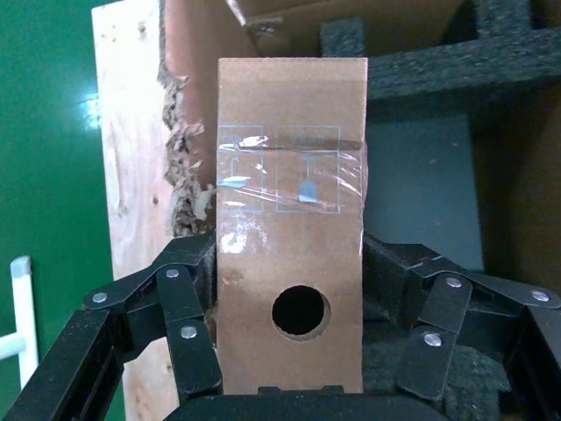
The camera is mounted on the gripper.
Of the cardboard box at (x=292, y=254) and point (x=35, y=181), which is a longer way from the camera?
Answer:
point (x=35, y=181)
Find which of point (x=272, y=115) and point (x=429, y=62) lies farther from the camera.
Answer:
point (x=429, y=62)
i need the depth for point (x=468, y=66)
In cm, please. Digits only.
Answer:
30.2
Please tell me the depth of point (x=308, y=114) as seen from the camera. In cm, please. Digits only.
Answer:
14.2
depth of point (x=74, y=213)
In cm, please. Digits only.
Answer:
45.9
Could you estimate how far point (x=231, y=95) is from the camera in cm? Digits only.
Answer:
14.2
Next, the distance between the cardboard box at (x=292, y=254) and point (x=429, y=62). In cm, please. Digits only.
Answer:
23.8
